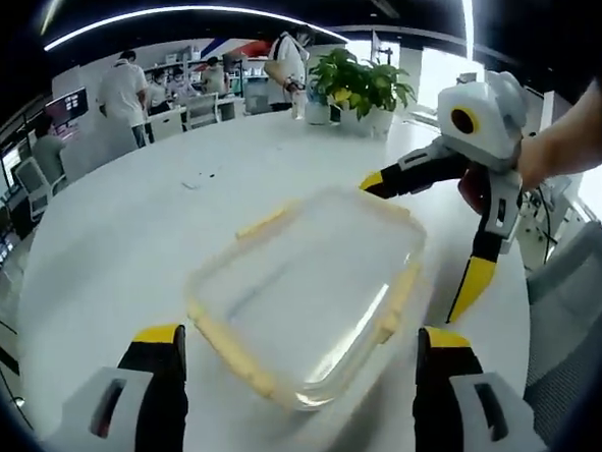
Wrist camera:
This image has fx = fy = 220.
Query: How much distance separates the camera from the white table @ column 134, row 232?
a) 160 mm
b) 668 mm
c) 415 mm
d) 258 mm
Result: d
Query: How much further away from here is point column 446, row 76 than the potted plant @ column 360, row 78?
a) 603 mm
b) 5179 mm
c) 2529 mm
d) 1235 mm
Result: c
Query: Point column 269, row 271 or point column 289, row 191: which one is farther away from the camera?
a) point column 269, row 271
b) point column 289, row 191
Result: b
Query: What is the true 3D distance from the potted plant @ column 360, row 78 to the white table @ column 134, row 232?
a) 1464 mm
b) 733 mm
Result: b
